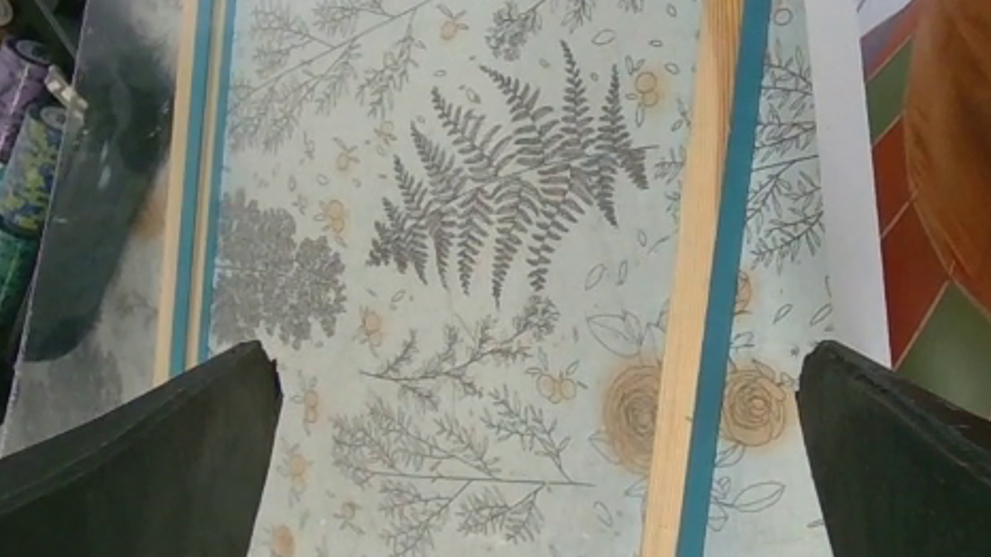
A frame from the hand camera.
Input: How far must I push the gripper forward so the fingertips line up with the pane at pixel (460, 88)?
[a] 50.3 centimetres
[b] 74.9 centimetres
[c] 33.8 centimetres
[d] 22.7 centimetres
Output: d
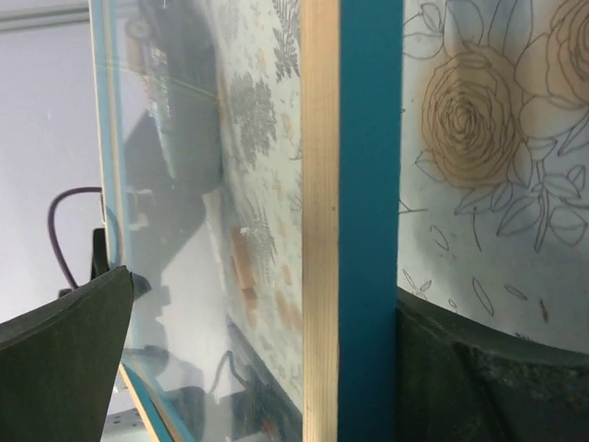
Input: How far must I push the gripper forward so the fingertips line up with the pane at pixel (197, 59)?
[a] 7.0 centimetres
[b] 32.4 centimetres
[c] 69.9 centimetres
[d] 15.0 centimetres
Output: b
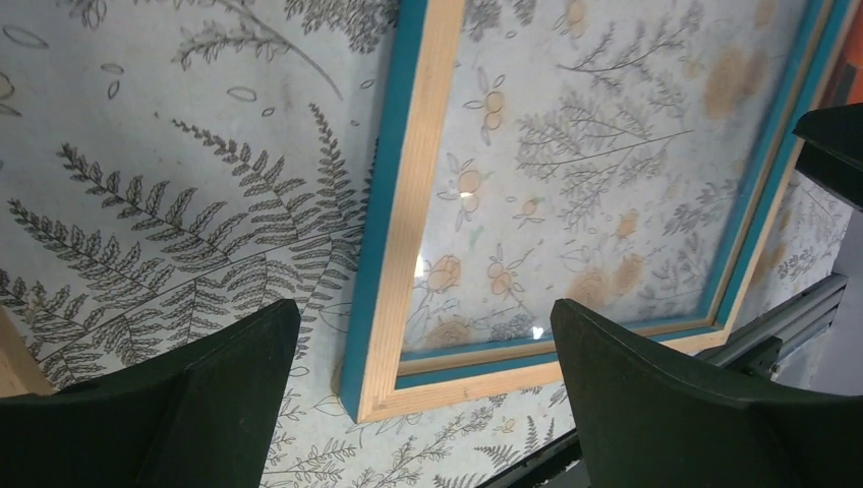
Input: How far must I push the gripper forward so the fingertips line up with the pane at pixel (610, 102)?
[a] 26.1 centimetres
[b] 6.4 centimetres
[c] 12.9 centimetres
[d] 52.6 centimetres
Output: c
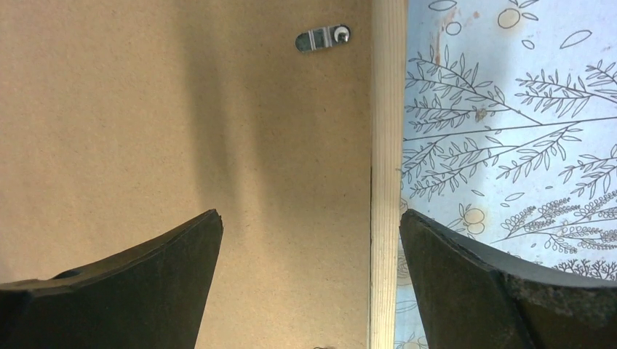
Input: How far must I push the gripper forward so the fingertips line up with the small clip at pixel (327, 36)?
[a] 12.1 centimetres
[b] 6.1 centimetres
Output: b
